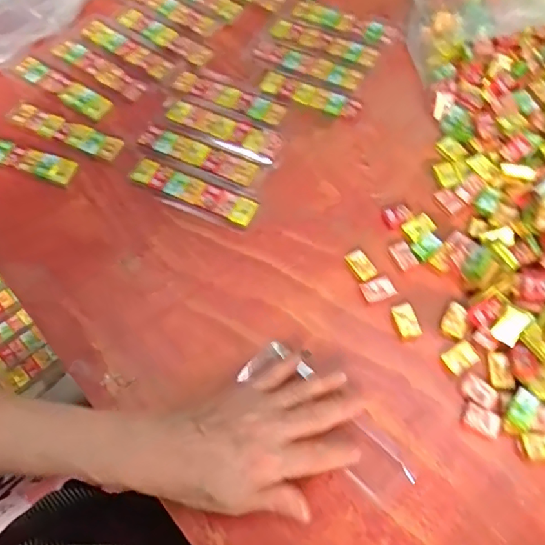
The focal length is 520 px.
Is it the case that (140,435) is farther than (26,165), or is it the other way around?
(26,165)

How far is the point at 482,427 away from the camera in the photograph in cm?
37.6

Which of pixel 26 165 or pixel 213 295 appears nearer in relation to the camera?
pixel 213 295

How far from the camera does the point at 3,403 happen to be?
325 millimetres

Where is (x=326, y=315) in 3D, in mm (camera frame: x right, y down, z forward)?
(45, 36, 428)

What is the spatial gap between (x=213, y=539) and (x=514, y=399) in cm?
23.3

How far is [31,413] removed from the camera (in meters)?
0.33

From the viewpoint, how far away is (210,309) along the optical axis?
1.404ft

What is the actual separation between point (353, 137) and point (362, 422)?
0.27 metres

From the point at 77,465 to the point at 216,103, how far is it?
0.35 metres

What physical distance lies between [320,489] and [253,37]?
1.491 feet

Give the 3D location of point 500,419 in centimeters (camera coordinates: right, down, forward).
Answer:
(16.6, 10.7, 37.5)

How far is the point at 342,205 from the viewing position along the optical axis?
465 millimetres

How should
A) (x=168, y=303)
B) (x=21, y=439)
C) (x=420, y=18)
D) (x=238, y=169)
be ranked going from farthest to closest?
(x=420, y=18) → (x=238, y=169) → (x=168, y=303) → (x=21, y=439)

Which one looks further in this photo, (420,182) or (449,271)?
(420,182)

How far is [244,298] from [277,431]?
12.5 centimetres

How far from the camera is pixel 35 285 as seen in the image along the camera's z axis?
44.5 centimetres

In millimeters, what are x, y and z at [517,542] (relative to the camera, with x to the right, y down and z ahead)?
(163, 180, 345)

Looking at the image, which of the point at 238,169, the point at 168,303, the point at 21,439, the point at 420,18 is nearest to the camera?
the point at 21,439

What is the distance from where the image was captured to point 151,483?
330 millimetres

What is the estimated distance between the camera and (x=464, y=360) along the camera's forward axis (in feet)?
1.30

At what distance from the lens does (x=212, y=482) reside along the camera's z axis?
0.33 metres

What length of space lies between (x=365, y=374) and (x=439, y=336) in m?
0.07
